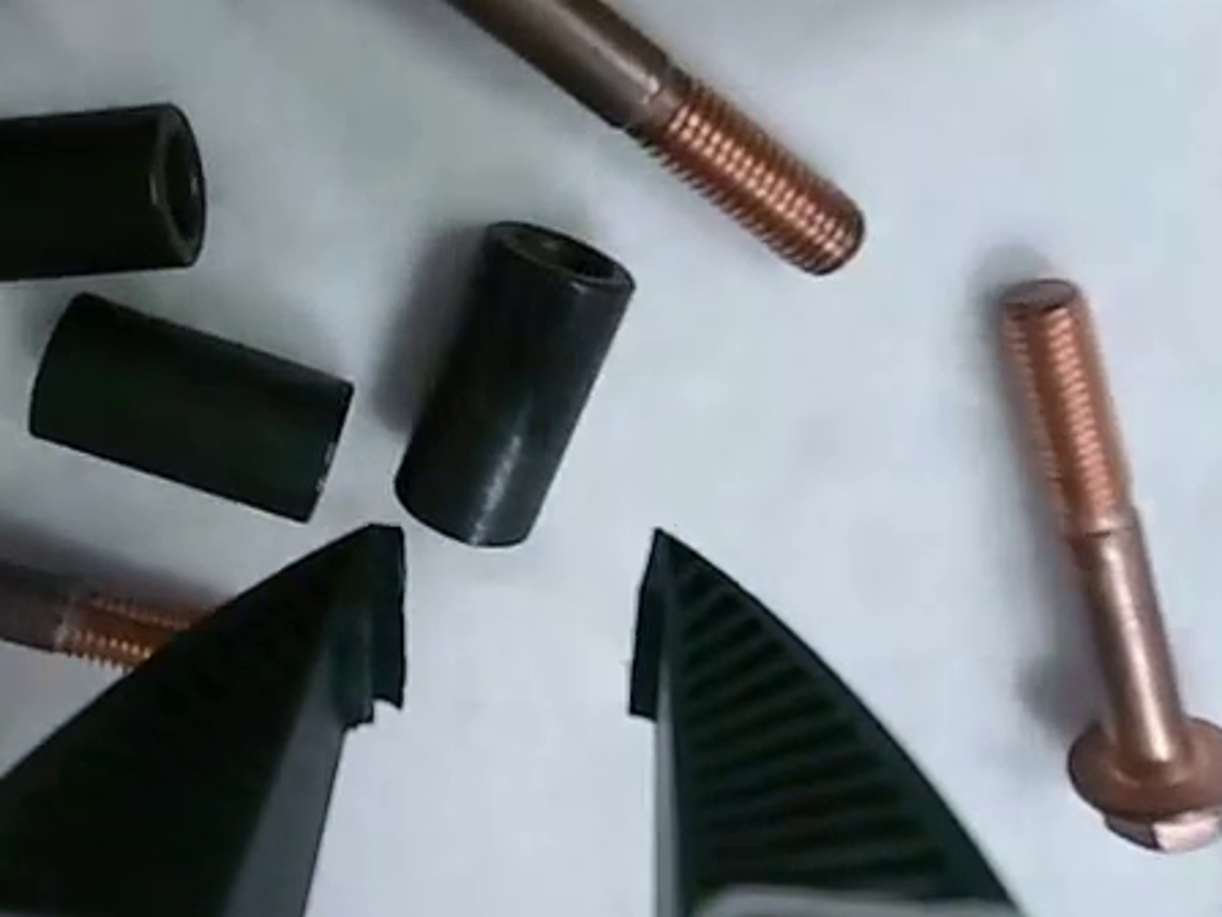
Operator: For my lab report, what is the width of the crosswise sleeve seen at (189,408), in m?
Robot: Width-wise, the crosswise sleeve seen at (189,408) comes in at 0.018 meters.
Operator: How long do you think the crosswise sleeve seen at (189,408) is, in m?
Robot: Measured along its longest side, the crosswise sleeve seen at (189,408) is about 0.035 meters.
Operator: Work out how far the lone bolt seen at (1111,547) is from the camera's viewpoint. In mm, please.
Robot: The lone bolt seen at (1111,547) has a depth from the camera of 149 millimeters.
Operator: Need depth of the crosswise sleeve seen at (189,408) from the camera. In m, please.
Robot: The depth of the crosswise sleeve seen at (189,408) is 0.140 meters.
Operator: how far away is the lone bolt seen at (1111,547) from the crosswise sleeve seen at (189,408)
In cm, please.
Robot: The distance of the crosswise sleeve seen at (189,408) from the lone bolt seen at (1111,547) is about 11.1 centimeters.
